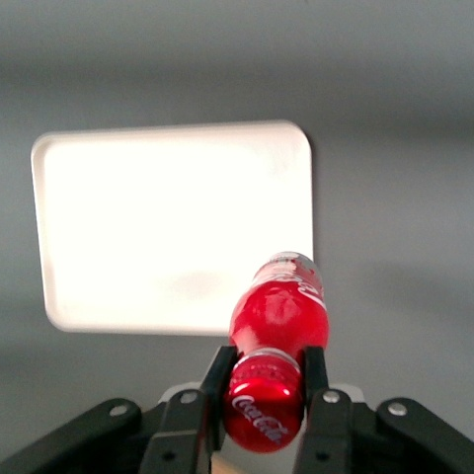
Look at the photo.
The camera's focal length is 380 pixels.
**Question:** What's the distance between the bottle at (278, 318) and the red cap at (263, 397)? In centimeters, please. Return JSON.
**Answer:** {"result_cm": 4.3}

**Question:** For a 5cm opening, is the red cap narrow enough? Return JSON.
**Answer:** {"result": true}

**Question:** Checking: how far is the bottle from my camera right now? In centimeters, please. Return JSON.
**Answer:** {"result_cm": 15.7}

